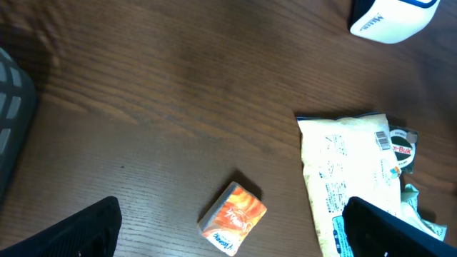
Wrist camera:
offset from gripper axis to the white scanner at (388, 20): 207 mm to the right, then 68 mm up
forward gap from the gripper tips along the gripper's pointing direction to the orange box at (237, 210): 134 mm
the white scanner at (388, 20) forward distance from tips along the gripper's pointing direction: 263 mm
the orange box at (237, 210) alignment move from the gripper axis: 9 mm to the right, then 137 mm down
